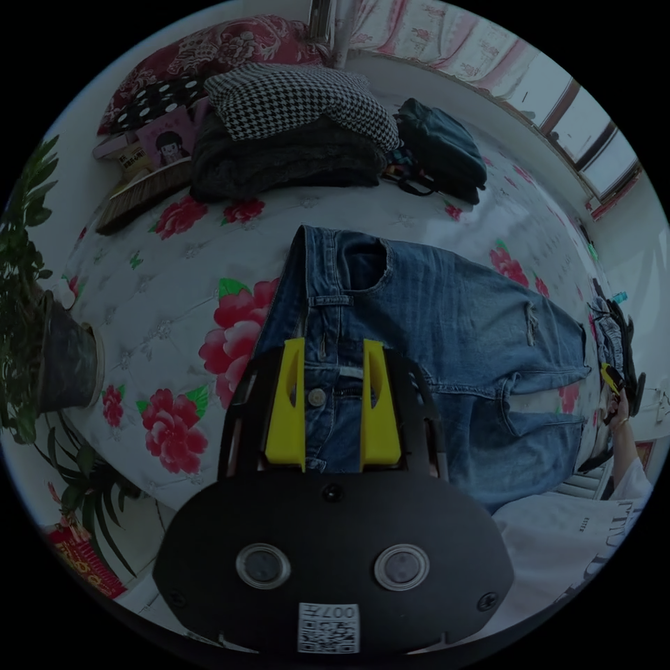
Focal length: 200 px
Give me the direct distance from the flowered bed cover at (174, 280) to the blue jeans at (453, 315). That's roughly 19.7 inches.
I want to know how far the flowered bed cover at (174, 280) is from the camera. Around 11.0 inches.
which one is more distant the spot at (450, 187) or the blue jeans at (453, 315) Looks like the spot at (450, 187).
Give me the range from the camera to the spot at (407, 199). 14.9 inches from the camera.
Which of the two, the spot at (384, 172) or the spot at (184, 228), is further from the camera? Looks like the spot at (384, 172).
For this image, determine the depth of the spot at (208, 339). Maybe 10.4 inches.
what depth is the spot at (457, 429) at The depth is 9.7 inches.
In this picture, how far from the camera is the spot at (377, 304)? The depth is 10.5 inches.
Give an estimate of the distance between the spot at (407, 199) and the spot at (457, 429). Around 19.2 inches, point to point.
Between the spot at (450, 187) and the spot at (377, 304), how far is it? Roughly 18.3 inches in a straight line.
